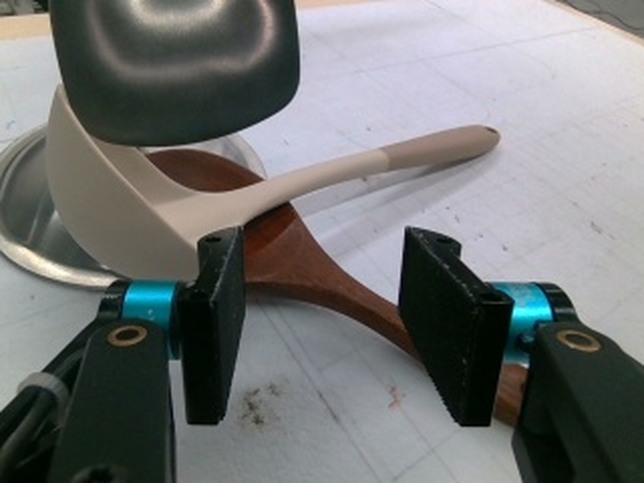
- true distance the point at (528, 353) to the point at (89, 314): 16.4 centimetres
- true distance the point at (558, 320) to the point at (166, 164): 17.9 centimetres
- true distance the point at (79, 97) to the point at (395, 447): 16.6 centimetres
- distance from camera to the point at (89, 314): 17.5 centimetres
